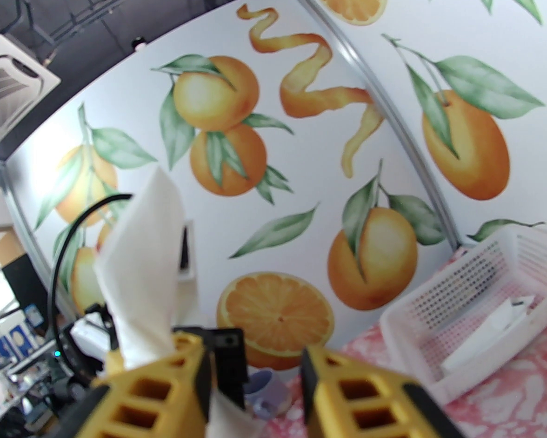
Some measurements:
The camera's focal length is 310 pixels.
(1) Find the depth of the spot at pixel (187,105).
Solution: 70.8 centimeters.
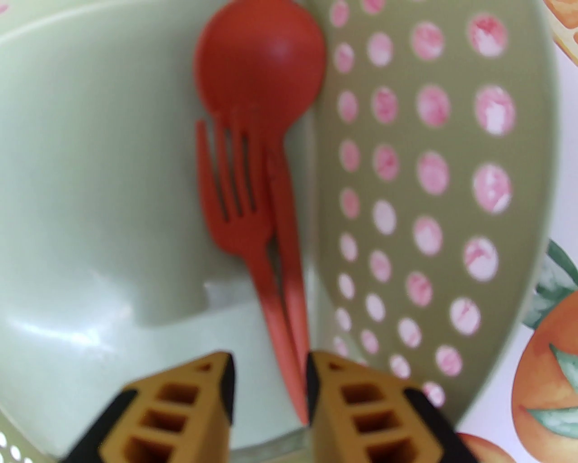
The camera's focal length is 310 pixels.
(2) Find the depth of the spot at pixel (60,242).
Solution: 8.1 centimeters.
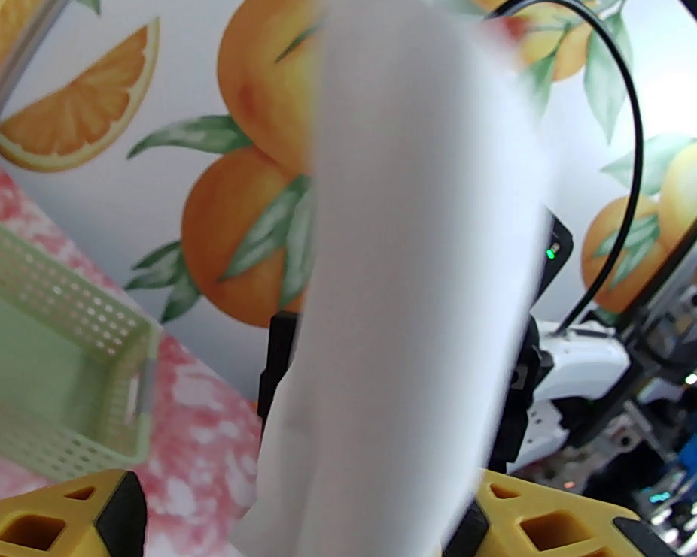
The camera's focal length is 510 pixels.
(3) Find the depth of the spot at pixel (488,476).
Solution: 8.8 centimeters.
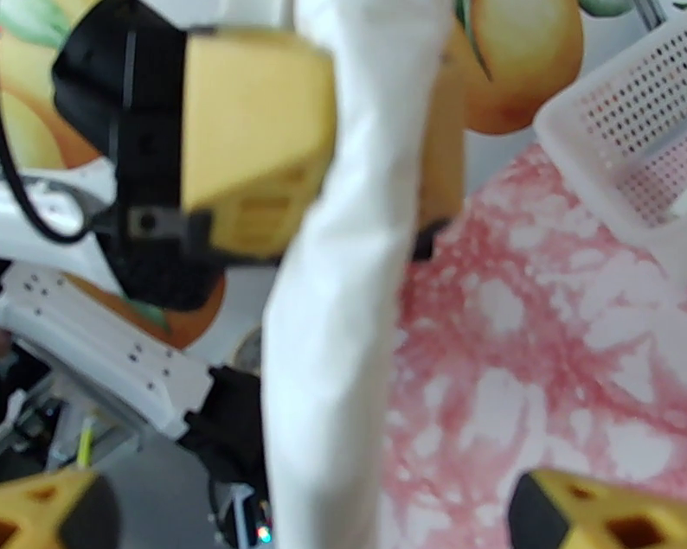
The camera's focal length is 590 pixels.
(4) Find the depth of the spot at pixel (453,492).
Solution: 43.1 centimeters.
